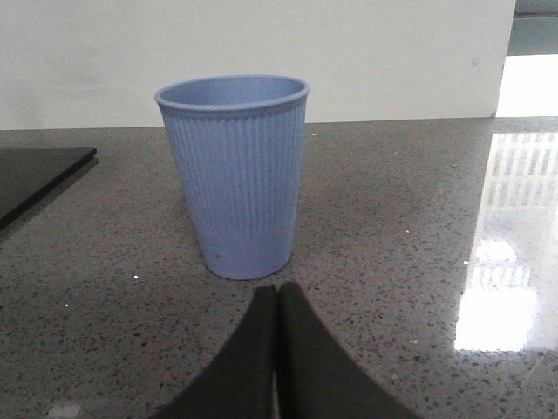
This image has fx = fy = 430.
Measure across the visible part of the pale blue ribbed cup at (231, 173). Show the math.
Physical span ~ 12.5 cm
Edges: (231, 76), (231, 278)
Apparent span = 278 - 76 = 202 px
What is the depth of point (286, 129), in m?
0.215
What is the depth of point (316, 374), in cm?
6.8
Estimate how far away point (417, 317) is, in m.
0.222
